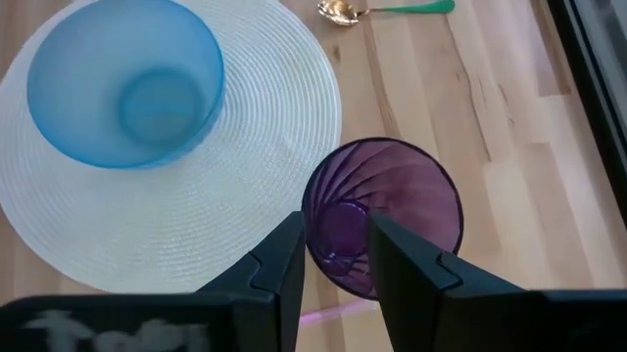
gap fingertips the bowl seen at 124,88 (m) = 0.34
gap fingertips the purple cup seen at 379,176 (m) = 0.09
